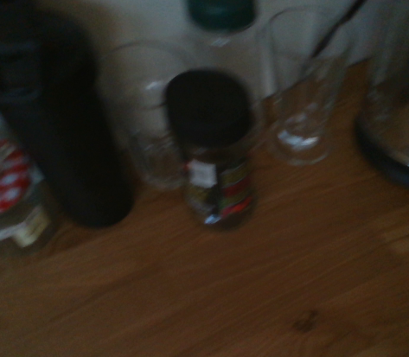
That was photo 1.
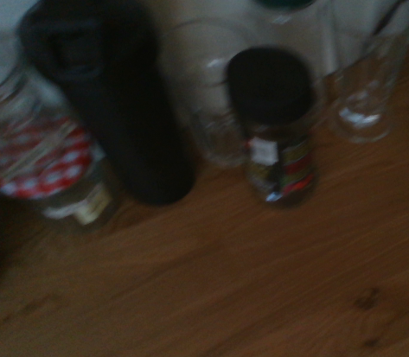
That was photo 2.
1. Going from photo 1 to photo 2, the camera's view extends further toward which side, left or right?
left
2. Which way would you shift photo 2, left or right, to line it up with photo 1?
left
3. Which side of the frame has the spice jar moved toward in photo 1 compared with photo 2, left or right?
left
